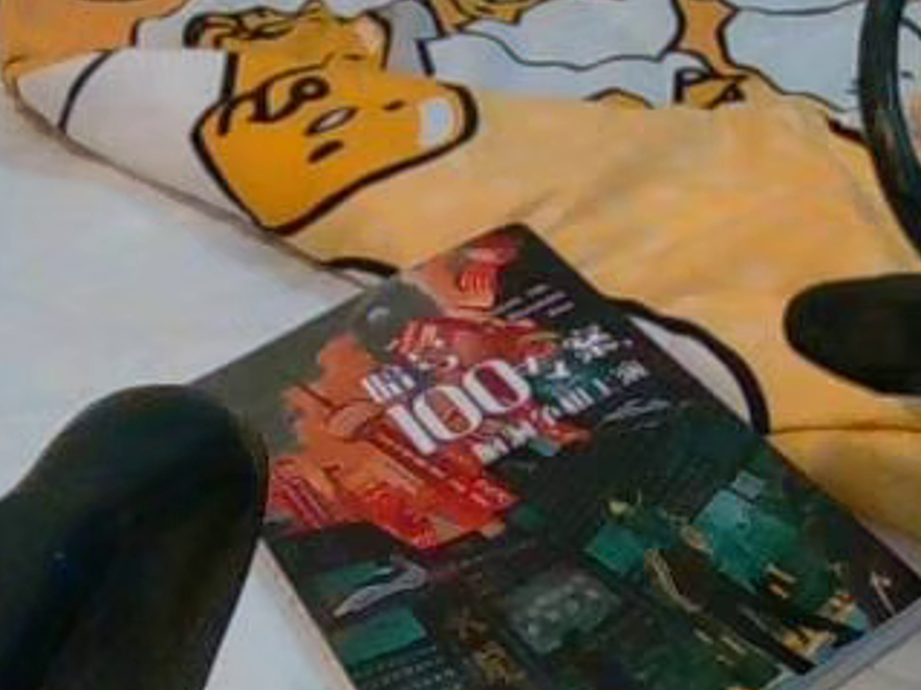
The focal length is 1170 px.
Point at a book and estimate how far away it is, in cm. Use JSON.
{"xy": [573, 587], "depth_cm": 30.5}
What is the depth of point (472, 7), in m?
0.653
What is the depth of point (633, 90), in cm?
55.3
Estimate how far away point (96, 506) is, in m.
0.074
